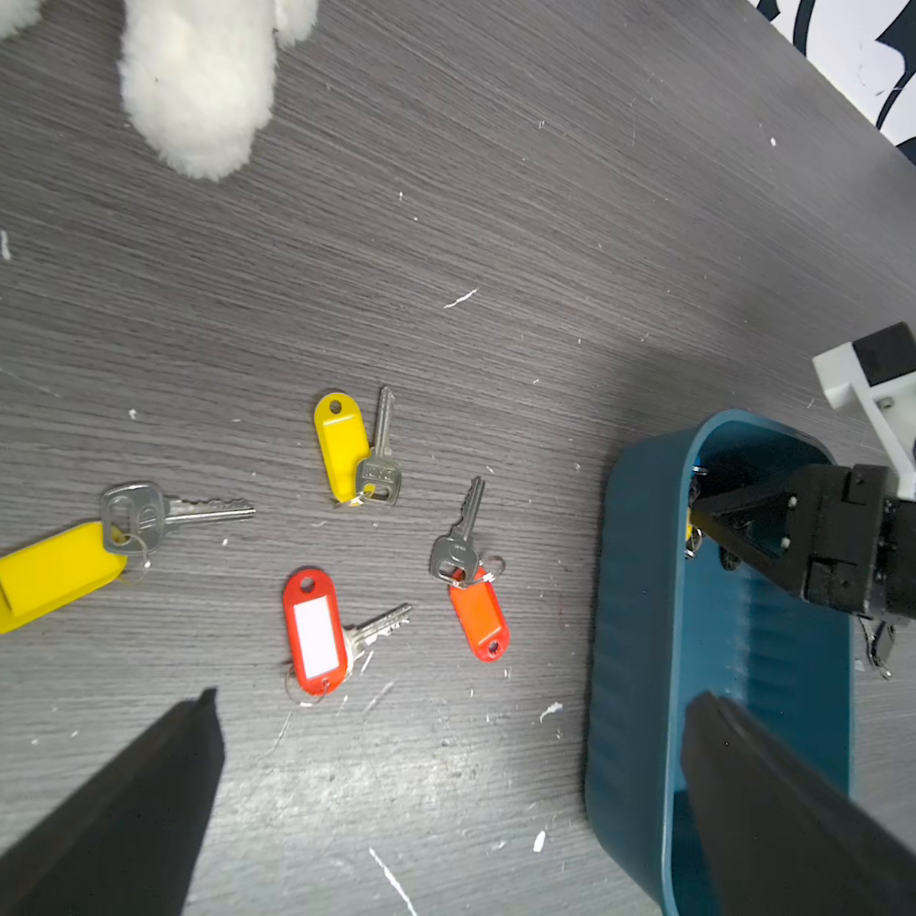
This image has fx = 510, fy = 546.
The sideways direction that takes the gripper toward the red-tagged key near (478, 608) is right.
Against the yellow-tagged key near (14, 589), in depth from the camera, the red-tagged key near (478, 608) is farther.
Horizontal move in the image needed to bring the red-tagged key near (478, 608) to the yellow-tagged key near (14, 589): left.
